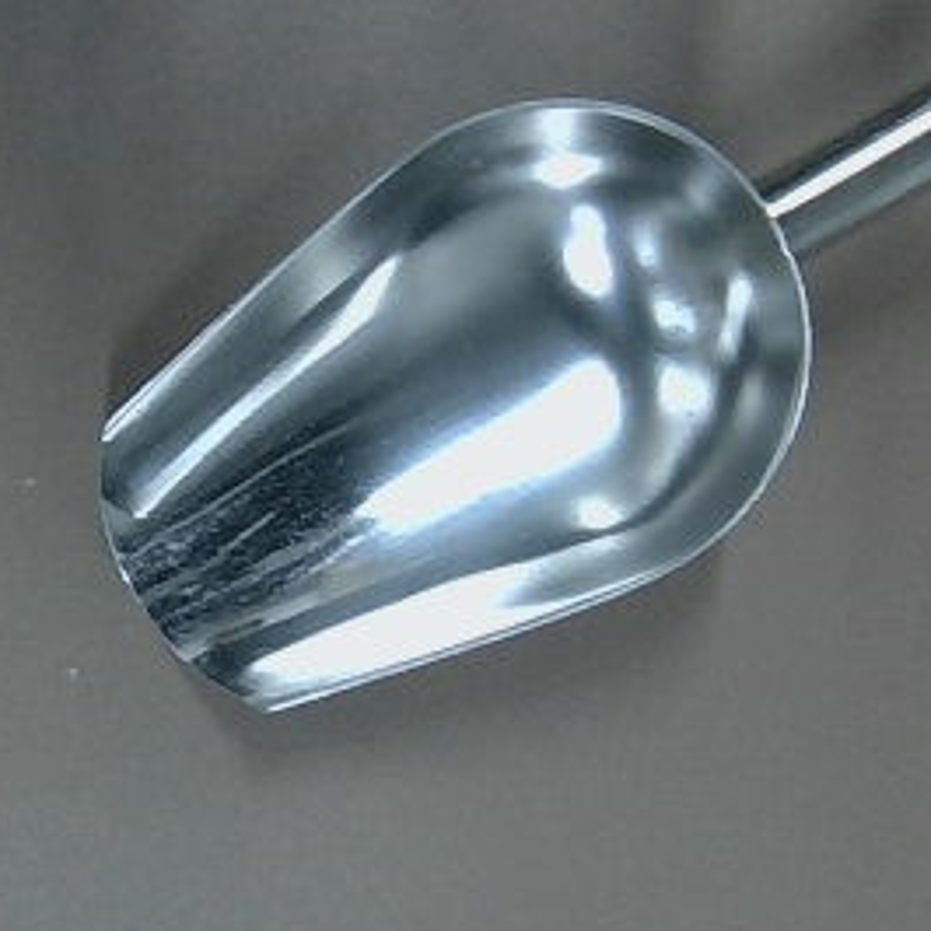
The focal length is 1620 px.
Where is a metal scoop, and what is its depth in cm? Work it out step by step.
Position in the image: (463, 418)
Edge pixels: (527, 107), (797, 428)
Size in pixels = sqrt((797 - 527)^2 + (428 - 107)^2) = 419 px
Physical size ≈ 8.4 cm
Depth = focal length * physical size / size in pixels = 1620 * 8.4 / 419 = 32.5 cm
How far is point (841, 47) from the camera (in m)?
0.360
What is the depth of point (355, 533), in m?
0.339
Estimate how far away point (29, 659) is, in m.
0.359
